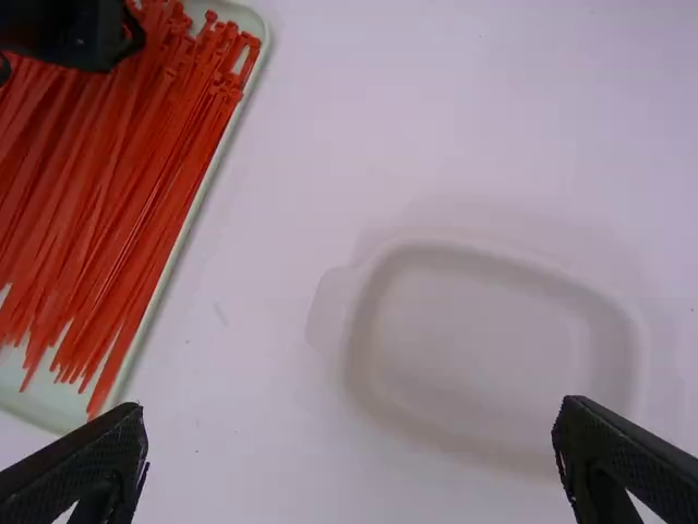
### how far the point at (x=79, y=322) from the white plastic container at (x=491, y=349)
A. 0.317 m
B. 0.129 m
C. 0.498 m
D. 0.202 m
A

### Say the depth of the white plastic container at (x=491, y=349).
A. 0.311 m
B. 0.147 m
A

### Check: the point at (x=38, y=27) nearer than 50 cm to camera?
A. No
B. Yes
B

